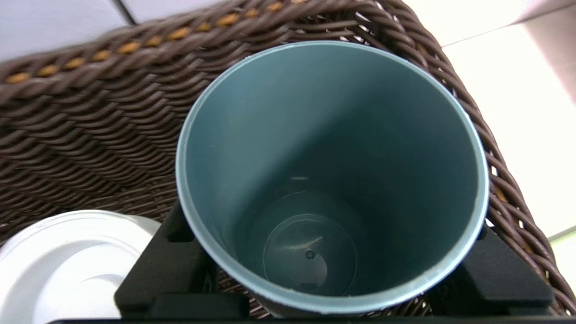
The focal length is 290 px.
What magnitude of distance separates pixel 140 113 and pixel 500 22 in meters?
0.29

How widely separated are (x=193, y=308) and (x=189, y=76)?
10.7 centimetres

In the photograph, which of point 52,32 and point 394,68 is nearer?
point 394,68

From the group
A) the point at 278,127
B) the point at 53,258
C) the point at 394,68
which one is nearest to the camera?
the point at 394,68

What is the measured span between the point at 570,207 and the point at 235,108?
27.0 cm

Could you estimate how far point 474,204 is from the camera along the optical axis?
6.1 centimetres

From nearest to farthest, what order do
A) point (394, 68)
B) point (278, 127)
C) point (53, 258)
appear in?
1. point (394, 68)
2. point (278, 127)
3. point (53, 258)

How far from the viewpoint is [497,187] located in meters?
0.11

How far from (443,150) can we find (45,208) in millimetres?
232

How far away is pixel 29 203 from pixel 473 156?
231mm

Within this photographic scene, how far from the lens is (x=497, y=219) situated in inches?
4.37

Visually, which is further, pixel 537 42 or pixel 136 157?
pixel 537 42

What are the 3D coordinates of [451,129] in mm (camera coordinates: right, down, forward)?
(41, -9, 73)

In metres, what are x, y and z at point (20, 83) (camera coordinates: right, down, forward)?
(-0.102, -0.031, 0.110)

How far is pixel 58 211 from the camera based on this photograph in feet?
0.64

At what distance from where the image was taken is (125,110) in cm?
13.8

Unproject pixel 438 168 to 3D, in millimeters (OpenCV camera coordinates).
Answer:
(42, 1, 80)

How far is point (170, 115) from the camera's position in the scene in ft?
0.51

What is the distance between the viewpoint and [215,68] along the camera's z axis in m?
0.13

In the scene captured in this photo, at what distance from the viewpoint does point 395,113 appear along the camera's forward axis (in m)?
0.09

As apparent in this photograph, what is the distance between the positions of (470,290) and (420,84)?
0.05 meters

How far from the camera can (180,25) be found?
0.387ft
